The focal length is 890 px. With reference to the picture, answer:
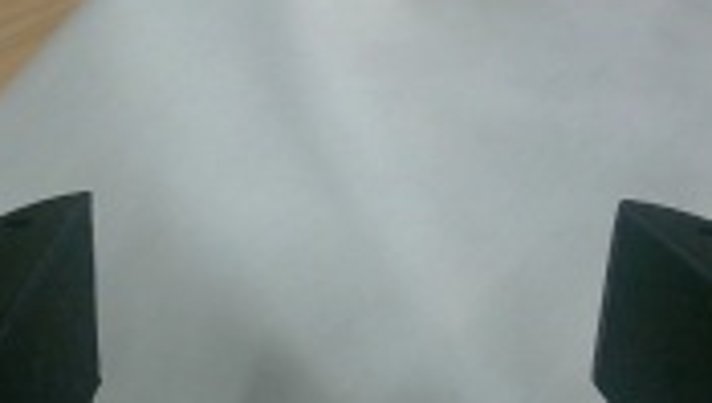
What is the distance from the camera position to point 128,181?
0.15m

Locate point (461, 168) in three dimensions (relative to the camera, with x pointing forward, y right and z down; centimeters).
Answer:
(16.1, 1.8, -0.6)

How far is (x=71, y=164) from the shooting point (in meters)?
0.15

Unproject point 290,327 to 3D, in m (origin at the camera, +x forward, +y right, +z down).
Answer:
(0.133, -0.010, 0.019)

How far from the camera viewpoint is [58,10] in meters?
0.23

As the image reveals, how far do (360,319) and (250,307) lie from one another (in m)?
0.02

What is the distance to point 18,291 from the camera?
7.0 centimetres

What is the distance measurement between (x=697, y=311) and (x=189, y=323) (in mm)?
76

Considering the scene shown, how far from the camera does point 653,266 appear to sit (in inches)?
3.40

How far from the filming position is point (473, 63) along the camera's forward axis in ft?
0.60

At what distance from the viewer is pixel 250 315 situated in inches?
5.30

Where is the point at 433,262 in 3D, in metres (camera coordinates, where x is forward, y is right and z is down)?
(0.145, 0.012, 0.010)

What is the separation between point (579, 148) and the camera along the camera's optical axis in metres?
0.17

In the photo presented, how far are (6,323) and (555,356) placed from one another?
0.283ft

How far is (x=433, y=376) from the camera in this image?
0.432ft
